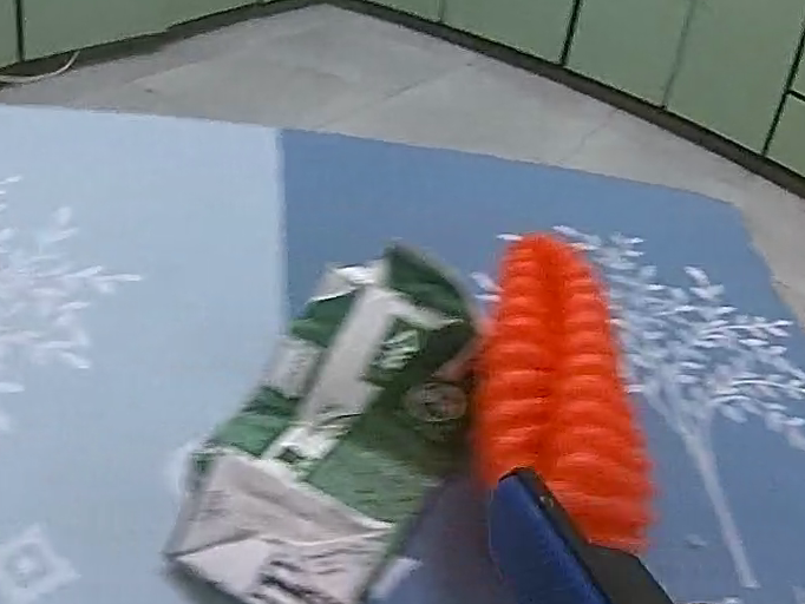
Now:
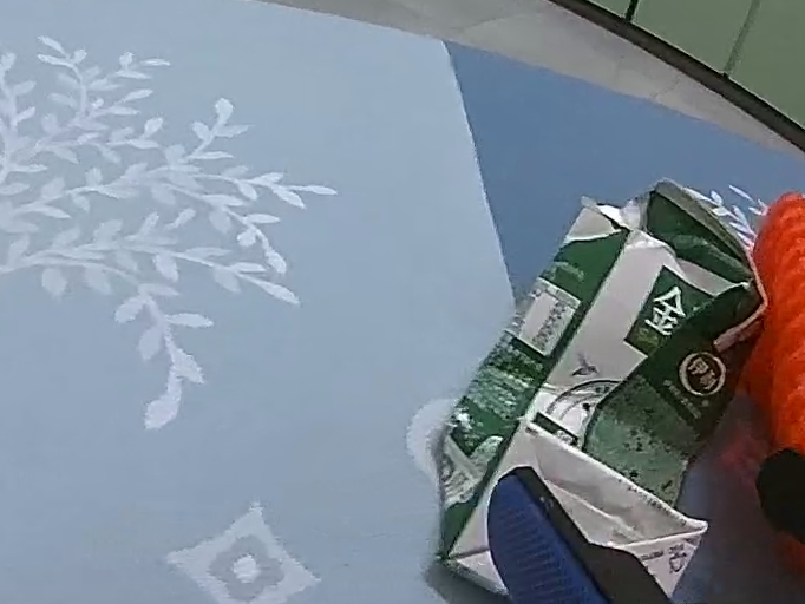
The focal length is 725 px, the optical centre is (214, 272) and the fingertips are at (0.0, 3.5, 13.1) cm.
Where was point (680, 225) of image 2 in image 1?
[417, 276]
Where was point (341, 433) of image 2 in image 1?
[113, 466]
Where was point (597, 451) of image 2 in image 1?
[329, 472]
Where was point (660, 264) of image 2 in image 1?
[390, 311]
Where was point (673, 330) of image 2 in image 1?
[401, 367]
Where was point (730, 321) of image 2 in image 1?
[449, 355]
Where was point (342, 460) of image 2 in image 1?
[109, 487]
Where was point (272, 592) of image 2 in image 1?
[43, 582]
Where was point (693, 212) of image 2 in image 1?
[426, 264]
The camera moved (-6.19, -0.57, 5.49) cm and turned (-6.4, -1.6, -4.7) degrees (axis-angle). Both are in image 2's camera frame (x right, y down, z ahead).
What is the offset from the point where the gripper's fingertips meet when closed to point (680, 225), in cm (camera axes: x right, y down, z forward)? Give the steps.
Same point in image 1: (417, 276)
Lens distortion: too large to triangulate
Depth by eye: about 18.2 cm
Right of the camera: about 13.8 cm
Down from the camera: about -1.4 cm
From the fingertips = (right, down, depth) - fingertips = (13.8, -1.4, 18.2) - (0.0, 3.5, 13.1) = (13.8, -4.9, 5.1) cm
Would the fingertips close on that exact spot? no
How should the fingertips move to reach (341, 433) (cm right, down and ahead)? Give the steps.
Same point in image 1: (113, 466)
Lens distortion: small
Corrected for the turn = (113, 466) rotated by (6.4, 1.6, 4.7) degrees = (124, 373)
Parallax in x = 124 - 341 = -217 px
Pixels from centre = 124 - 214 = -90 px
Depth = (focal length * move right - pixels from centre * move ahead) / parallax = (725 * (-6.19) - (-90) * 5.49) / (-217) = (-4487.75 - (-494.1)) / (-217) = -3993.65 / (-217) = 18.4 cm
Right of the camera = (x - centre x) * depth / focal length = (341 - 214) * 18.4 / 725 = 3.2 cm
Down from the camera = (y - centre y) * depth / focal length = (433 - 272) * 18.4 / 725 = 4.1 cm
From the fingertips = (right, down, depth) - fingertips = (3.2, 4.1, 18.4) - (0.0, 3.5, 13.1) = (3.2, 0.6, 5.3) cm
Would the fingertips close on that exact spot? no
